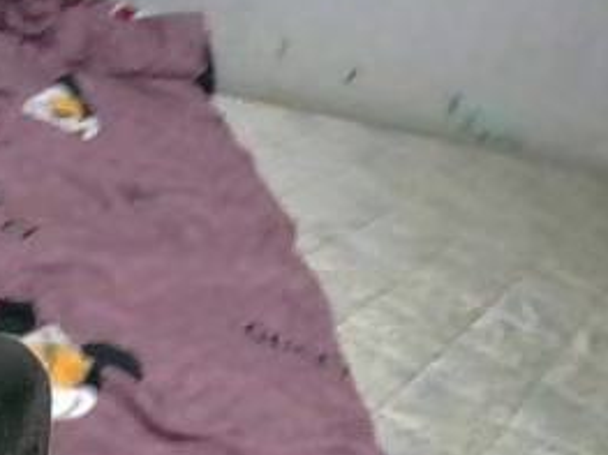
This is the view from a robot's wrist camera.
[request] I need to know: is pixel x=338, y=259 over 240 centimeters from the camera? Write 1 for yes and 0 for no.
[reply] 0
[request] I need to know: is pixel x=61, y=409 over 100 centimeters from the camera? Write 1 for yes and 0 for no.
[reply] 0
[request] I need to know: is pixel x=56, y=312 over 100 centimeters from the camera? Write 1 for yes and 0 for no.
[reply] 0
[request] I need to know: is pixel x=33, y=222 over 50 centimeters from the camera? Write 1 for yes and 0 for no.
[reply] 1
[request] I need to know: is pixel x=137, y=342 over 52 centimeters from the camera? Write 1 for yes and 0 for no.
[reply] 1
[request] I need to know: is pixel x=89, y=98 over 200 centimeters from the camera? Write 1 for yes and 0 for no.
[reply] 0
